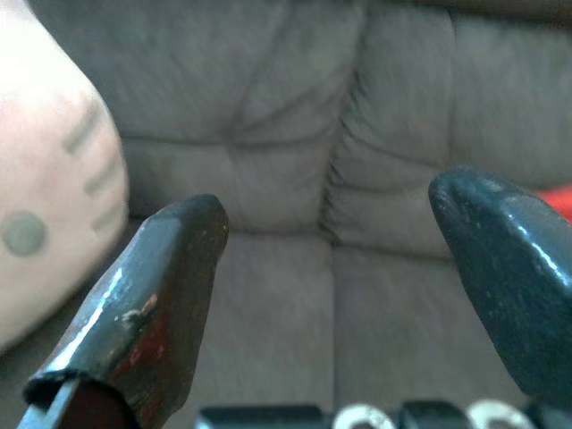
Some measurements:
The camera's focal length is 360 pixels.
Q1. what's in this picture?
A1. a blurry view between two dark, shiny gripper fingers of a grey couch, with a pale pinkish, soft-looking object on the left and a bit of something red on the right.

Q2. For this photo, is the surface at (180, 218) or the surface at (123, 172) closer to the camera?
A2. the surface at (180, 218)

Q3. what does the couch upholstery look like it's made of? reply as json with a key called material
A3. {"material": "fabric"}

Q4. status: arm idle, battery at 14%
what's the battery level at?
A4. 14%

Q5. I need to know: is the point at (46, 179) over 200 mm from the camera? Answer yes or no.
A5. yes

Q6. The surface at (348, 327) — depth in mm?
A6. 435 mm

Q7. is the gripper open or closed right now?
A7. the gripper is open.

